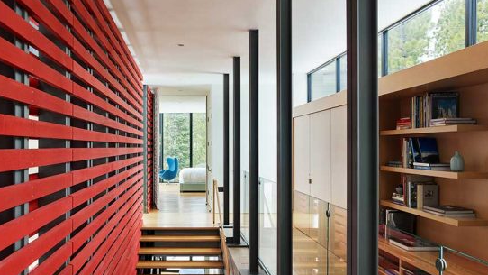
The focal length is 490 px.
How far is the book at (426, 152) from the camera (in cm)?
471.1
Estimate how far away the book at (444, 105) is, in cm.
435.5
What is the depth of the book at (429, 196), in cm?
475.0
